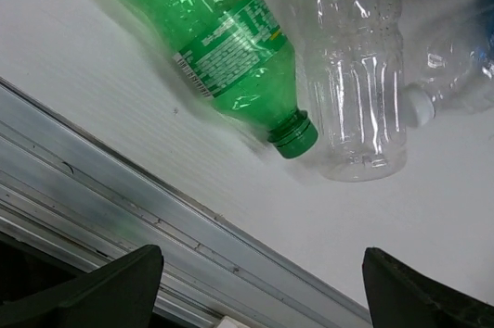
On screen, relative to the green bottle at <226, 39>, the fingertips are lower.
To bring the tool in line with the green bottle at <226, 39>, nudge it left.
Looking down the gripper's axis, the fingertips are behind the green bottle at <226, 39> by 4.4 inches.
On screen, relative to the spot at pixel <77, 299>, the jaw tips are higher.
